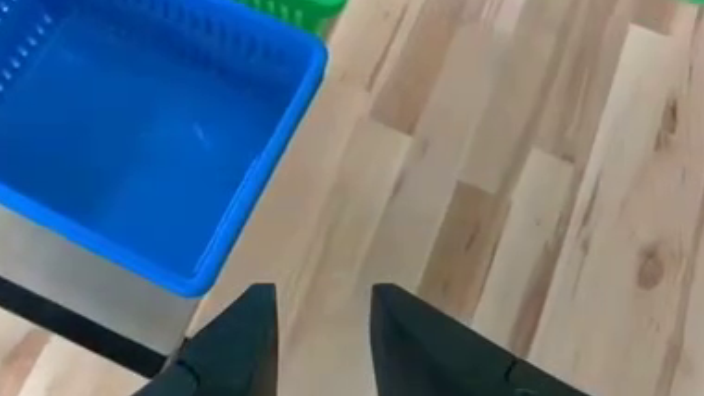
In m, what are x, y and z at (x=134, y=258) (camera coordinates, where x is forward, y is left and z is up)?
(0.212, 0.080, -0.022)

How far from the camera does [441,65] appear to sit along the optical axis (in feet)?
1.639

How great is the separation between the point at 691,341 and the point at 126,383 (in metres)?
0.399

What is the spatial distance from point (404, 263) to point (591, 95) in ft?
0.694

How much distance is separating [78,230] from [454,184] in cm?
31.3

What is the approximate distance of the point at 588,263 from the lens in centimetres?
46.3

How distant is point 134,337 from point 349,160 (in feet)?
0.792

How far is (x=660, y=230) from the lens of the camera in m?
0.479

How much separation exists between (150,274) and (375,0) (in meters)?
0.366

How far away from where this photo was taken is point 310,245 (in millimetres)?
439

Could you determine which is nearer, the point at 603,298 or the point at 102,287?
the point at 102,287

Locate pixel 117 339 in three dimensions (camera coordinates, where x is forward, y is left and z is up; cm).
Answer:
(23.8, 9.8, -5.9)

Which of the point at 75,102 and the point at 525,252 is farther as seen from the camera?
the point at 525,252

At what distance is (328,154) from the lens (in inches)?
18.23

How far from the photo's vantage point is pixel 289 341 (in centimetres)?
41.6

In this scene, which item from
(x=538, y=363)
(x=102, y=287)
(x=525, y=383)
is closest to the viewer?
(x=525, y=383)

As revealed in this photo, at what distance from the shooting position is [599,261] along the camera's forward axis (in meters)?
0.465

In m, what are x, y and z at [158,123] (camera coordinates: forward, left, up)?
(0.285, 0.095, 0.037)

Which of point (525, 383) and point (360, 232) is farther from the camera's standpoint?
point (360, 232)

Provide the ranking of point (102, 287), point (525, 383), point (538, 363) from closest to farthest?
point (525, 383)
point (102, 287)
point (538, 363)

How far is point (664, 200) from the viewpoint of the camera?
48.7cm

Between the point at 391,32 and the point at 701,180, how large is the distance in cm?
26.6

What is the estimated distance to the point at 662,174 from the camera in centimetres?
49.4
